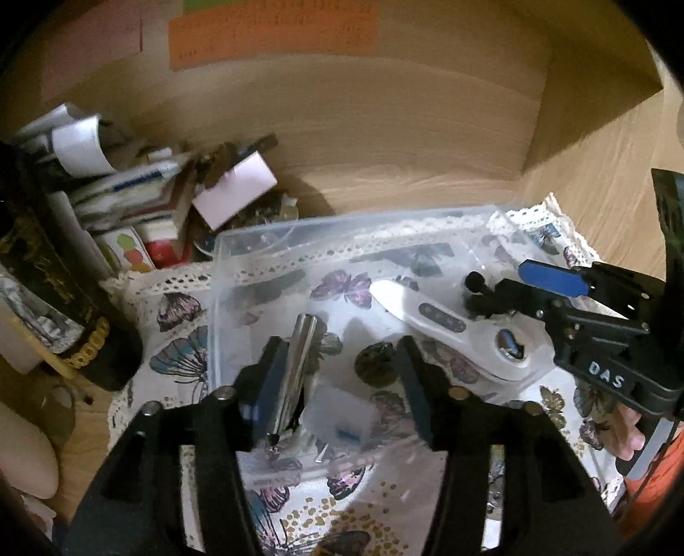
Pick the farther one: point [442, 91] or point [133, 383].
Point [442, 91]
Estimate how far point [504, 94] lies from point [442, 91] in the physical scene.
About 4.6 in
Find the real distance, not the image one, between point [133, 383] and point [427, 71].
About 16.8 in
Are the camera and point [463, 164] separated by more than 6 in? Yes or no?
Yes
